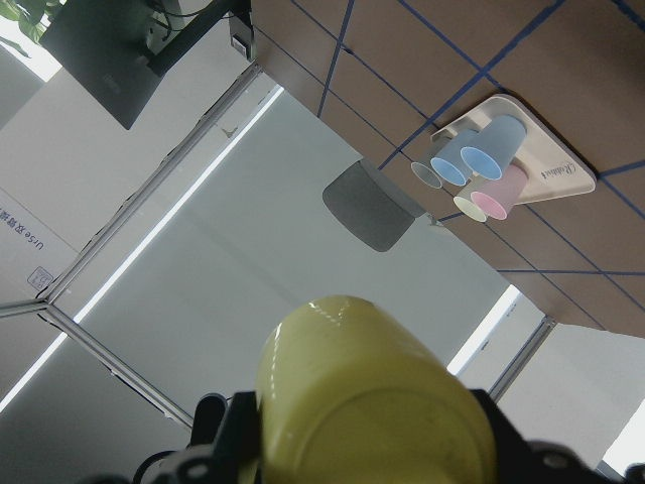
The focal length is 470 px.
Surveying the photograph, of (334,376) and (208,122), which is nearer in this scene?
(334,376)

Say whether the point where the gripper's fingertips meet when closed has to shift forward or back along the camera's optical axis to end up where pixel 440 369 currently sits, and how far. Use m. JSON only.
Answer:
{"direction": "back", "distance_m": 0.044}

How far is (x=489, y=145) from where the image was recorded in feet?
2.37

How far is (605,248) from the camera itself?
34.79 inches

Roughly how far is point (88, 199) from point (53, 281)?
4.072 ft

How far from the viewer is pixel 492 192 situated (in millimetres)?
836

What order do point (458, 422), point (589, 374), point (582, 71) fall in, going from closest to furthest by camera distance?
point (458, 422)
point (582, 71)
point (589, 374)

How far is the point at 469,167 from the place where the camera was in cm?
84.3

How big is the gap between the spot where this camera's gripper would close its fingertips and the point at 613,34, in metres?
0.54

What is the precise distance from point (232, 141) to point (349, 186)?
0.69 meters

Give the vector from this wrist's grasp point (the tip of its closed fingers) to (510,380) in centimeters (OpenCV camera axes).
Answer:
(56.1, 36.9, 128.3)

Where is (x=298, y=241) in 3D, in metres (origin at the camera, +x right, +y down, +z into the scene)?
(-0.136, -0.003, 2.474)

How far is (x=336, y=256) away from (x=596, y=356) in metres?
1.54

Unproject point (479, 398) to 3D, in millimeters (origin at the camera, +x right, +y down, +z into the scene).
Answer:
(46, 47, 140)

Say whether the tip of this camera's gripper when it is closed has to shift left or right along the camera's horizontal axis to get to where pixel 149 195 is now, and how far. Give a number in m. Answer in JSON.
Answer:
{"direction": "left", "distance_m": 0.511}

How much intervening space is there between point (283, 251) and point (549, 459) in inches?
93.47

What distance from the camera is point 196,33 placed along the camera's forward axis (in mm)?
1114

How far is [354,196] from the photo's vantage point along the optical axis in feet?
7.35

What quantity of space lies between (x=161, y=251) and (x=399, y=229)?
1216 millimetres

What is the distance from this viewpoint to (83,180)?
2.38 m

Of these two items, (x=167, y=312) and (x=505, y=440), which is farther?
(x=167, y=312)

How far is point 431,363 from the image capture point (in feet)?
0.38

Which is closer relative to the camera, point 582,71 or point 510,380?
point 582,71

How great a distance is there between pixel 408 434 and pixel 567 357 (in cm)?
284.4

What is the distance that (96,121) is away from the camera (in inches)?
94.28

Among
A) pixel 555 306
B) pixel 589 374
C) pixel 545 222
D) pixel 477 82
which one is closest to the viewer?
pixel 477 82

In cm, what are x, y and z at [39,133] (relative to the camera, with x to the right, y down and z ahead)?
(-144.5, -55.0, 237.0)
